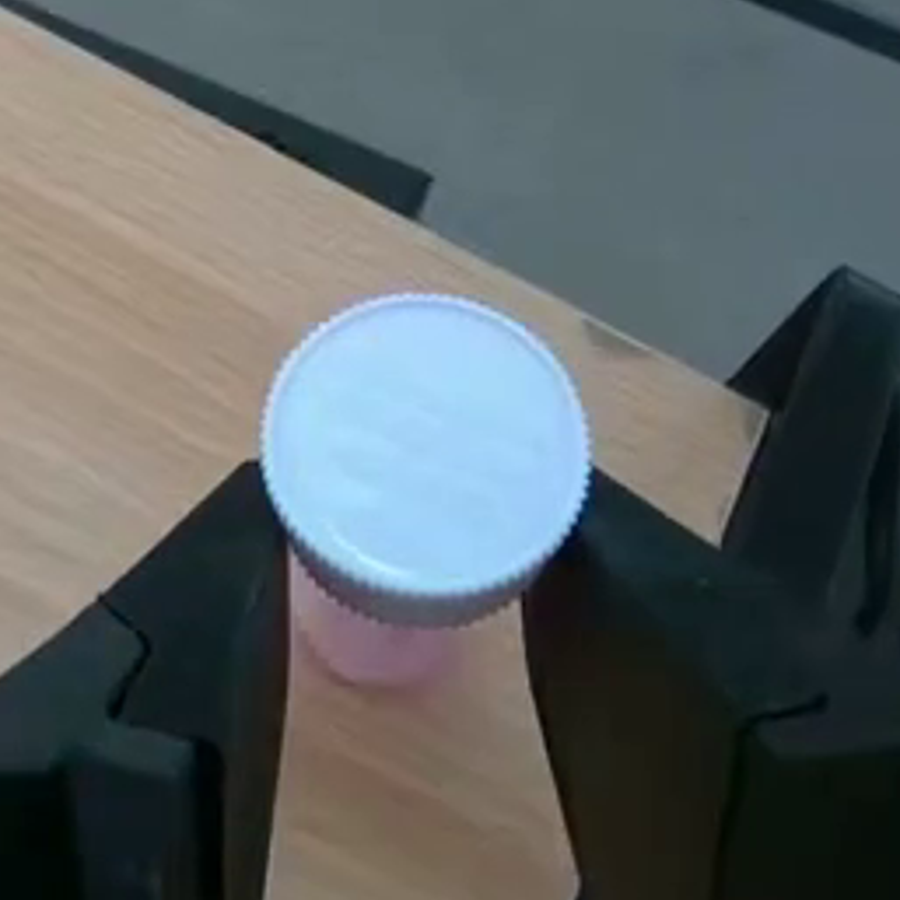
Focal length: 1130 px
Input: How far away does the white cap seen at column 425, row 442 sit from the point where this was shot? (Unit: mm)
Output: approx. 87 mm
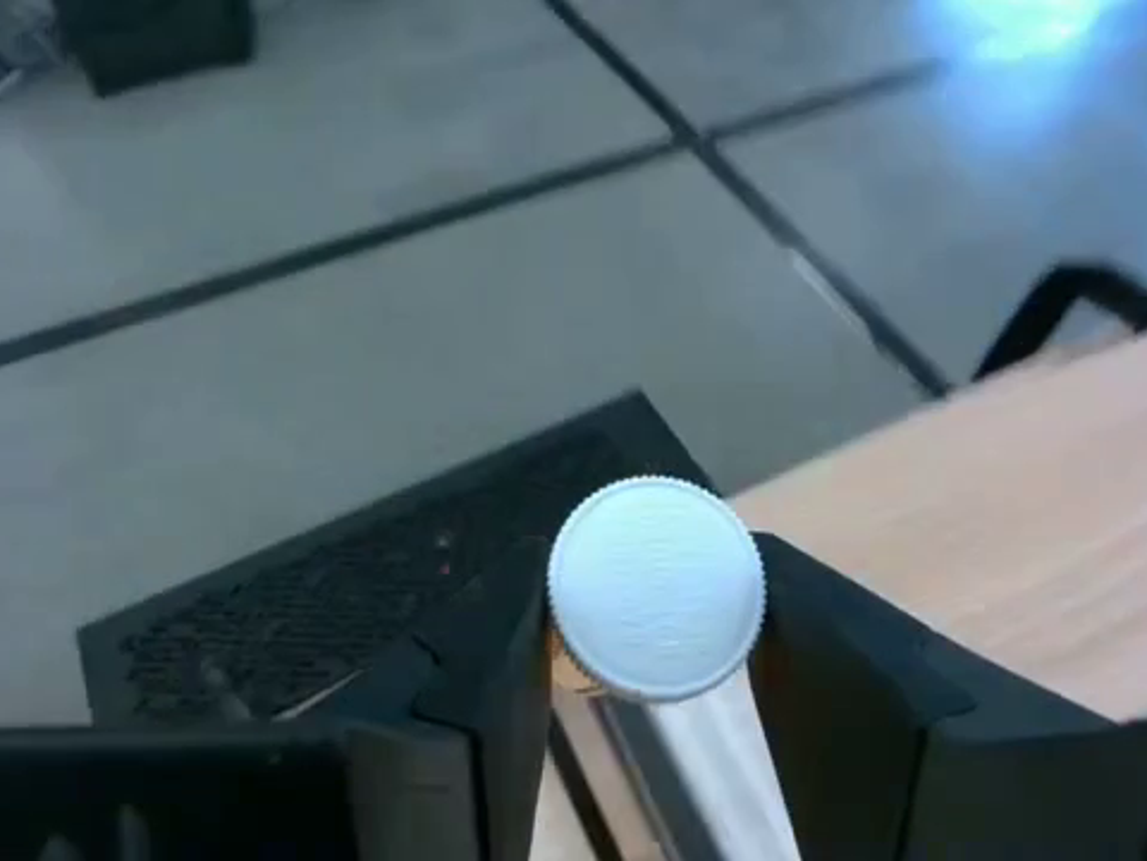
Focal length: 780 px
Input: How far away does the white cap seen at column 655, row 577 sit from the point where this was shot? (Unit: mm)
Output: approx. 89 mm
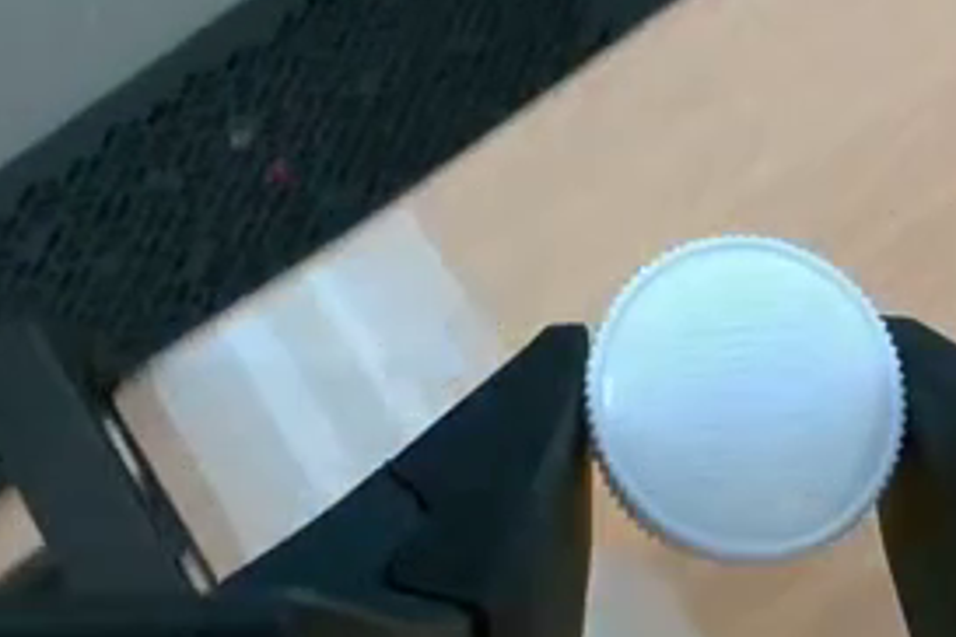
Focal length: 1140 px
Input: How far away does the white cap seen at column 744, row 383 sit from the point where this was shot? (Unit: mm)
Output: approx. 90 mm
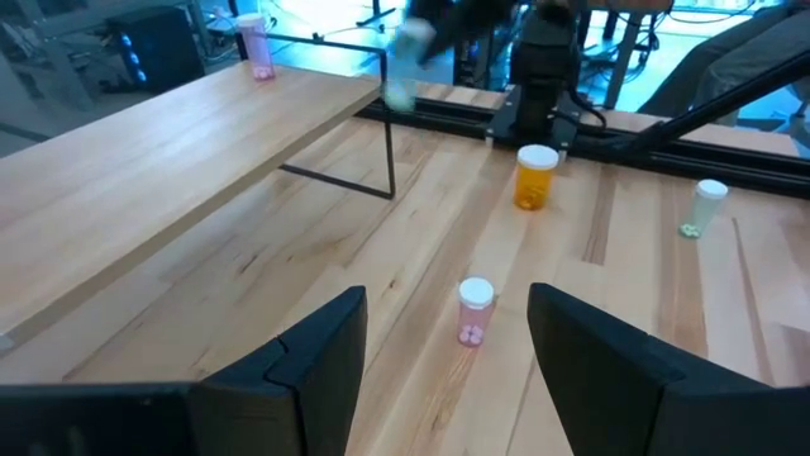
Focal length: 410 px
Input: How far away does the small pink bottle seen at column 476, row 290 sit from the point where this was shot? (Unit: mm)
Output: approx. 322 mm
